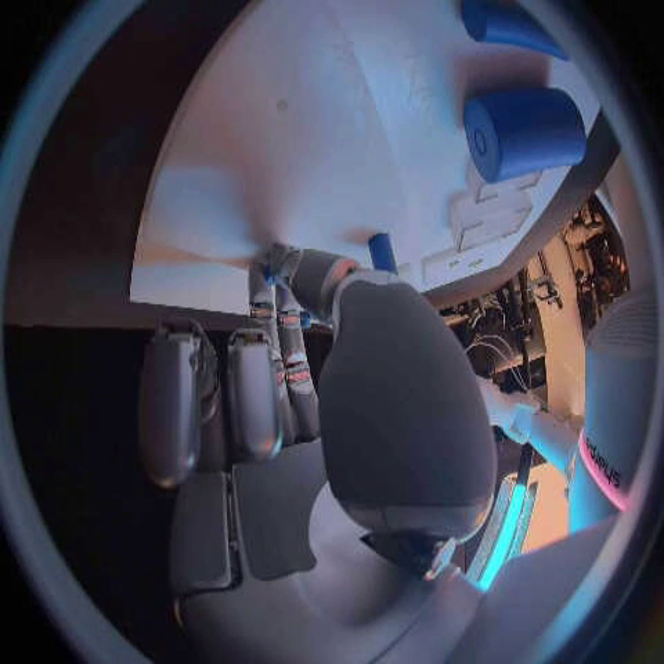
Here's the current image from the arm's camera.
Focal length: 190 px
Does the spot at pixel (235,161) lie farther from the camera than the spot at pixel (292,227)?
nope
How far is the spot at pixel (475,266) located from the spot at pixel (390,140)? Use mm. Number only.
259
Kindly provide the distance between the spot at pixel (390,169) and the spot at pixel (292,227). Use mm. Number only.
63
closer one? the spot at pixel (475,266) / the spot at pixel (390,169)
spot at pixel (390,169)
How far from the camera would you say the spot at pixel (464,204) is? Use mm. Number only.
106
